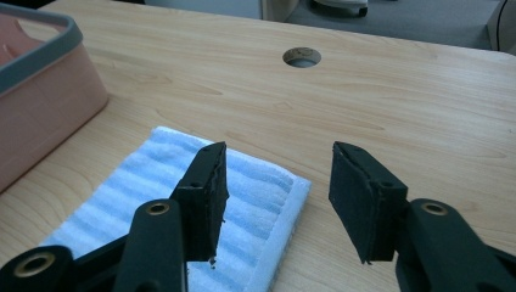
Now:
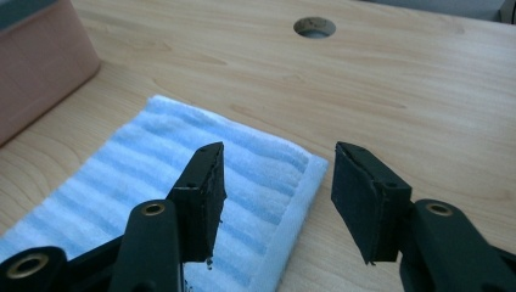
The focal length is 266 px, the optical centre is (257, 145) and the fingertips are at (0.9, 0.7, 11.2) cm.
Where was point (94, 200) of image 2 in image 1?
[106, 222]
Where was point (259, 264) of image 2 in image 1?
[251, 275]
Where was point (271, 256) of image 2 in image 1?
[262, 267]
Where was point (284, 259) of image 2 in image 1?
[272, 269]
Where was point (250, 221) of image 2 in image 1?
[243, 237]
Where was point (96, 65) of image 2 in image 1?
[105, 99]
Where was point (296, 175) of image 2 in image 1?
[282, 195]
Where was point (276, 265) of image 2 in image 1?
[266, 275]
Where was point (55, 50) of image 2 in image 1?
[70, 89]
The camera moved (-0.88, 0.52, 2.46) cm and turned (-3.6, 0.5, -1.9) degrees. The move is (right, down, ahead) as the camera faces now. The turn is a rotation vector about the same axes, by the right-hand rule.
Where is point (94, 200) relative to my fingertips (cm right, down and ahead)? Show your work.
In image 1: (106, 222)
Lens distortion: small
Corrected for the turn = (106, 222) rotated by (3.6, -0.5, 1.9) degrees = (103, 200)
Parallax in x = 103 - 94 = 9 px, too small to triangulate
Depth ≈ 17.1 cm
Right of the camera = (x - centre x) * depth / focal length = (94 - 257) * 17.1 / 266 = -10.5 cm
Down from the camera = (y - centre y) * depth / focal length = (200 - 145) * 17.1 / 266 = 3.5 cm
Offset = (right, down, depth) - fingertips = (-10.5, 3.5, 17.1) - (0.9, 0.7, 11.2) = (-11.4, 2.8, 5.9) cm
Is that point where the fingertips would close? no
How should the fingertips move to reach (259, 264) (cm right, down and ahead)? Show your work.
In image 1: (251, 275)
Lens distortion: small
Corrected for the turn = (251, 275) rotated by (3.6, -0.5, 1.9) degrees = (245, 255)
Parallax in x = 245 - 259 = -14 px
Pixels from centre = 245 - 257 = -12 px
Depth = (focal length * move right - pixels from centre * move ahead) / parallax = (266 * (-0.88) - (-12) * 2.46) / (-14) = (-234.08 - (-29.52)) / (-14) = -204.56 / (-14) = 14.6 cm
Right of the camera = (x - centre x) * depth / focal length = (259 - 257) * 14.6 / 266 = 0.1 cm
Down from the camera = (y - centre y) * depth / focal length = (264 - 145) * 14.6 / 266 = 6.5 cm
Offset = (right, down, depth) - fingertips = (0.1, 6.5, 14.6) - (0.9, 0.7, 11.2) = (-0.8, 5.8, 3.4) cm
Is that point where the fingertips would close? no
